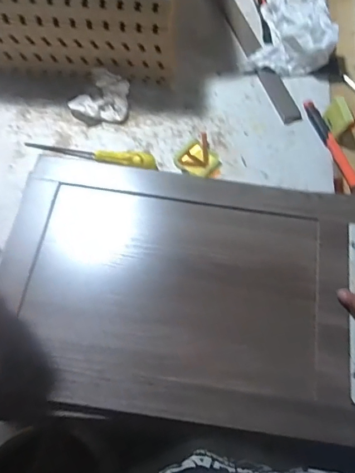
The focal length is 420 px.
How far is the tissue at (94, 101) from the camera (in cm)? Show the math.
Endpoints: (67, 103), (128, 103)
Actual size: about 12.4 cm
Size in the image = 128 - 67 = 61 px
Depth = focal length * actual size / size in the image = 420 * 12.4 / 61 = 85.4 cm
